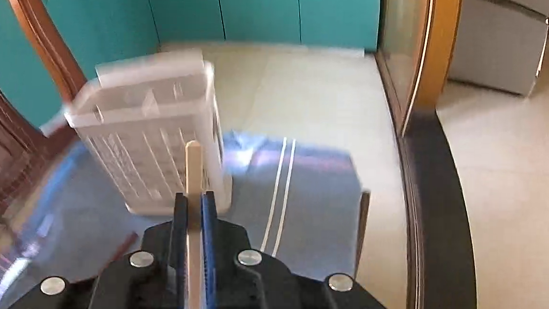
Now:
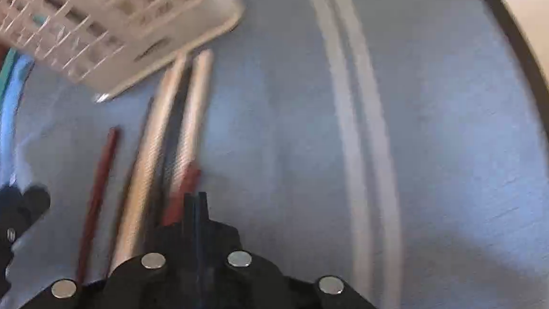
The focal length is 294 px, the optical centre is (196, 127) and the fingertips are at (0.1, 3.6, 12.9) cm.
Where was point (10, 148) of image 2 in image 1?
[52, 203]
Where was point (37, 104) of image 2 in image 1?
[88, 191]
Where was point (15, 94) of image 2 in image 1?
[68, 170]
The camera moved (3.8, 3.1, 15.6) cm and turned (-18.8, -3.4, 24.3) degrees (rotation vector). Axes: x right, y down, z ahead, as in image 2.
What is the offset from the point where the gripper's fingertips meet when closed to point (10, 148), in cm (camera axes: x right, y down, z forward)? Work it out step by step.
In image 1: (52, 203)
Lens distortion: too large to triangulate
Estimated depth ≈ 24.8 cm
Right of the camera ≈ -18.4 cm
Down from the camera ≈ 2.0 cm
Offset = (right, down, depth) − fingertips = (-18.4, 2.0, 24.8) − (0.1, 3.6, 12.9) = (-18.5, -1.6, 11.9) cm
Would closing now pinch that exact spot? no
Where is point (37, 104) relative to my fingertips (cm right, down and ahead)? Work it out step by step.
In image 1: (88, 191)
Lens distortion: too large to triangulate
Estimated depth ≈ 25.8 cm
Right of the camera ≈ -15.6 cm
Down from the camera ≈ -2.2 cm
Offset = (right, down, depth) − fingertips = (-15.6, -2.2, 25.8) − (0.1, 3.6, 12.9) = (-15.7, -5.8, 12.9) cm
Would closing now pinch that exact spot? no
